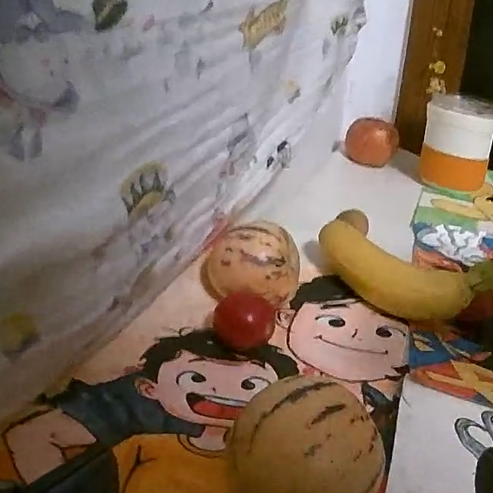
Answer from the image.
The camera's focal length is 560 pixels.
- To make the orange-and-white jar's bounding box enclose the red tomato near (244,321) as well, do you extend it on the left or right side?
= left
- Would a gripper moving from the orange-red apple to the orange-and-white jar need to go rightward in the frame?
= yes
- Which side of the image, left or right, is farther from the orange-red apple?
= left
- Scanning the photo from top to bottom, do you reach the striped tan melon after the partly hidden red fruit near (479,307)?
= yes
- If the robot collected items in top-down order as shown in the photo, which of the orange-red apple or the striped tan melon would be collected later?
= the striped tan melon
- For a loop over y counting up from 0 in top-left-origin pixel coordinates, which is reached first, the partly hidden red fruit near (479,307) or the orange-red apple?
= the orange-red apple
